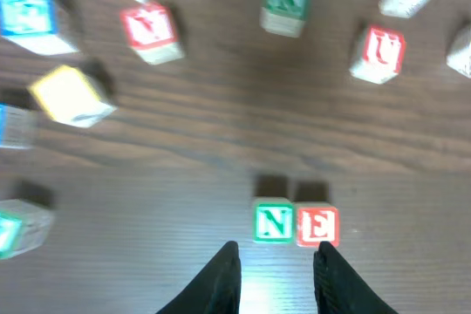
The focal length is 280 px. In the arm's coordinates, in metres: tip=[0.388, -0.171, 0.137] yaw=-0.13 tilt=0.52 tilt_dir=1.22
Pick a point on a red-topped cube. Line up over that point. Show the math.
Red-topped cube: at (382, 44)
Spot straight below the gripper: (253, 209)
Offset right in the picture ≈ 0.099 m
Offset up in the picture ≈ 0.130 m
Picture right, in the arm's axes = (cos(yaw), sin(yaw)) = (cos(-0.13), sin(-0.13)) = (0.992, -0.130)
Picture up, in the arm's axes = (-sin(yaw), cos(yaw)) = (0.130, 0.992)
Move = offset right * picture right + offset up * picture up = 0.099 * (0.992, -0.130) + 0.130 * (0.130, 0.992) = (0.115, 0.116) m
Target = tip + move = (0.388, -0.171) + (0.115, 0.116) = (0.503, -0.055) m
Distance to move = sqrt(0.115^2 + 0.116^2) = 0.163 m
Lined up before the move (within 0.02 m)? 0.163 >= 0.02, so no
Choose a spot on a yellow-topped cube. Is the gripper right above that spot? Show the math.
Yellow-topped cube: at (68, 94)
Spot straight below the gripper: (253, 209)
Offset right in the picture ≈ -0.132 m
Offset up in the picture ≈ 0.081 m
Picture right, in the arm's axes = (cos(yaw), sin(yaw)) = (cos(-0.13), sin(-0.13)) = (0.992, -0.130)
Picture up, in the arm's axes = (-sin(yaw), cos(yaw)) = (0.130, 0.992)
Move = offset right * picture right + offset up * picture up = -0.132 * (0.992, -0.130) + 0.081 * (0.130, 0.992) = (-0.120, 0.098) m
Target = tip + move = (0.388, -0.171) + (-0.120, 0.098) = (0.268, -0.073) m
Distance to move = sqrt((-0.120)^2 + 0.098^2) = 0.155 m
Lined up (within 0.02 m)? 0.155 >= 0.02, so no
